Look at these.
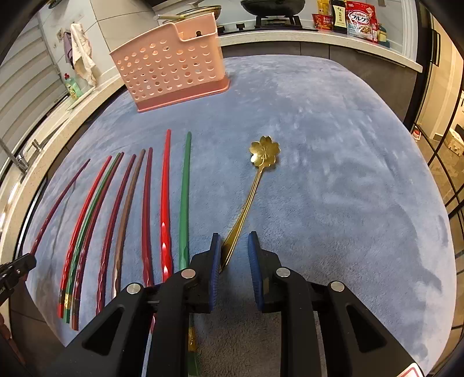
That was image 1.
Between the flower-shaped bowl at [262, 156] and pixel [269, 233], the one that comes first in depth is pixel [269, 233].
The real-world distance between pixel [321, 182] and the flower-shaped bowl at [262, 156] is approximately 5.6 centimeters.
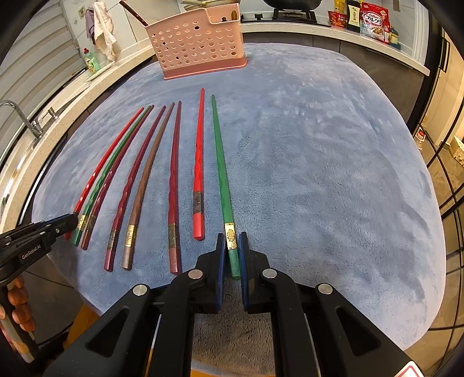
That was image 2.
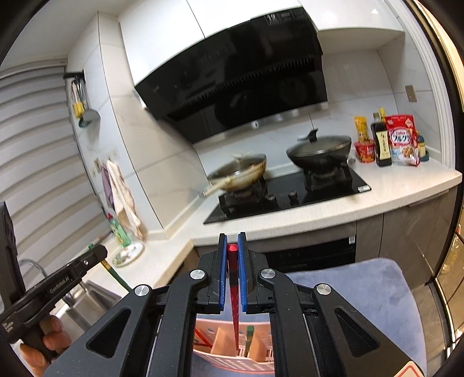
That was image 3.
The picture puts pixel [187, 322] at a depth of 5.1 centimeters.
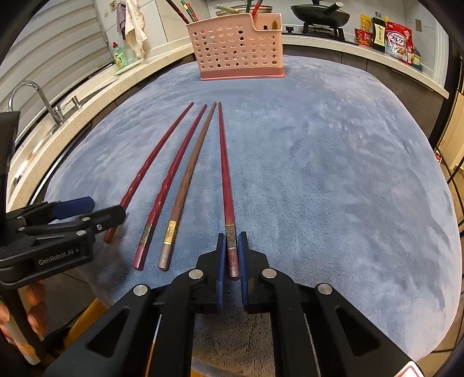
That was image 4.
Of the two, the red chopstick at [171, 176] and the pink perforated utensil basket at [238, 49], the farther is the pink perforated utensil basket.
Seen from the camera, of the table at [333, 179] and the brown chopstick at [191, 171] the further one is the brown chopstick.
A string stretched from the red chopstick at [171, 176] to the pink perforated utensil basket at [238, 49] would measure 28.6 centimeters.
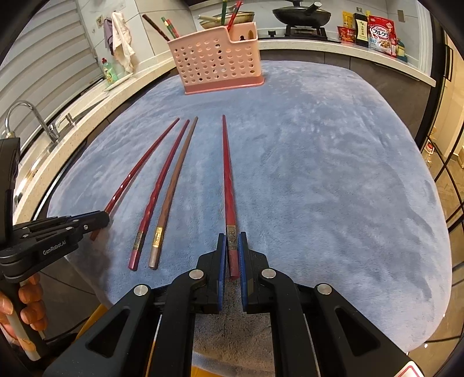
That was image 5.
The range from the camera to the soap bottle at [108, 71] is 70.8 centimeters.
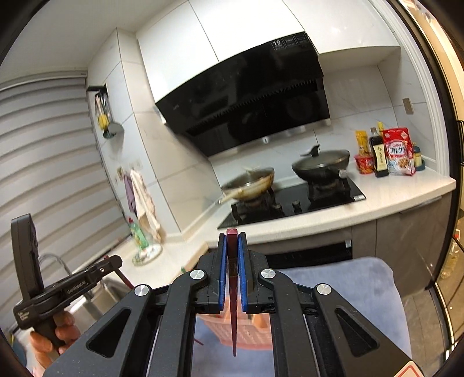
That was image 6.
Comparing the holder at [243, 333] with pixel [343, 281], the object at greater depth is pixel [343, 281].
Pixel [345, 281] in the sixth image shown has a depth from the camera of 39.3 centimeters.
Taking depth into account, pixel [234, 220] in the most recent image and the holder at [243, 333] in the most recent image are 70.2 centimeters apart.
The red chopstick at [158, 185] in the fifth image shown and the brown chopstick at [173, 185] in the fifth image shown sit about 2.1 centimeters from each other.
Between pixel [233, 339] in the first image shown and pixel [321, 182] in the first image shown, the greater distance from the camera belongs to pixel [321, 182] in the first image shown.
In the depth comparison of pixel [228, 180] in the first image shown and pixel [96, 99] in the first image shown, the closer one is pixel [228, 180] in the first image shown.
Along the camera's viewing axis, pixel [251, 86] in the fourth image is 27.9 centimeters out.
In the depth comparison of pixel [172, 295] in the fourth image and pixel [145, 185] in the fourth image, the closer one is pixel [172, 295] in the fourth image.
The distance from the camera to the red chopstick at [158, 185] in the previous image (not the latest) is 19.5 centimeters.
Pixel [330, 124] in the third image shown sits 91.0 centimeters from the camera.
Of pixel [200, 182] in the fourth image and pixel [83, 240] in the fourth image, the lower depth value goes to pixel [83, 240] in the fourth image.
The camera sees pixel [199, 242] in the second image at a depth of 13.1 centimeters.
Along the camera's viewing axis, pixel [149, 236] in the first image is 13.9 centimeters out.
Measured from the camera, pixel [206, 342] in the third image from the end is 8.6 centimeters away.
